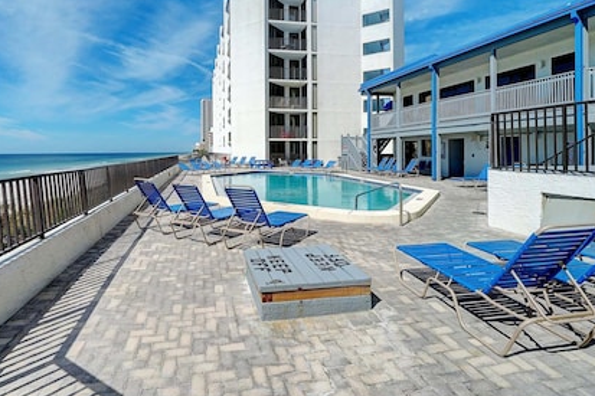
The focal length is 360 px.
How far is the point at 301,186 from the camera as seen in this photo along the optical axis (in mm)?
17752

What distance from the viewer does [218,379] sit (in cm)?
270

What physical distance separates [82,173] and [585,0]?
1317 centimetres

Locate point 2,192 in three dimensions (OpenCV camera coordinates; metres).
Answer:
(-3.55, -0.07, 4.02)

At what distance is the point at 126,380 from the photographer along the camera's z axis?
2616 millimetres

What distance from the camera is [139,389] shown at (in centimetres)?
253

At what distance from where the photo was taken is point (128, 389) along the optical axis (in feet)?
8.27

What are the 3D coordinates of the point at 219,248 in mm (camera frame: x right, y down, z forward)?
(-1367, 834, 6201)

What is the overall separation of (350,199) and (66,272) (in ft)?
32.1

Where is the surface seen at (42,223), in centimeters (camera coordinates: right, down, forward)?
(-353, 35, 472)

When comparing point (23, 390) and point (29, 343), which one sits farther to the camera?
point (29, 343)

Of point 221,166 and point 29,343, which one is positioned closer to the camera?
point 29,343

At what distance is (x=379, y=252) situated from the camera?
6013 millimetres

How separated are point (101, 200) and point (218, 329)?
18.7 feet

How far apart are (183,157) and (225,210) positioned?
29.4 metres

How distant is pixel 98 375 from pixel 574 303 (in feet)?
14.8

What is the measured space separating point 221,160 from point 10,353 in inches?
1261

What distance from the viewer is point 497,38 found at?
42.8ft

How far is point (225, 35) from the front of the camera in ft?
128

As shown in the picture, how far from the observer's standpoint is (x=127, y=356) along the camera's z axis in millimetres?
2934

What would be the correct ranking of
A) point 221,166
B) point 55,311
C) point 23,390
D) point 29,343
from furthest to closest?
point 221,166 > point 55,311 > point 29,343 > point 23,390

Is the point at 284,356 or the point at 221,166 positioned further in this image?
the point at 221,166

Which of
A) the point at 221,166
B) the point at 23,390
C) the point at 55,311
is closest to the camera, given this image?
the point at 23,390
